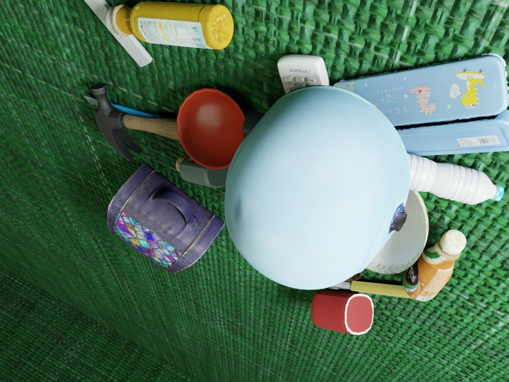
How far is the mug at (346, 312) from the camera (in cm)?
99.3
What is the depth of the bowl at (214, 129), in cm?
74.0
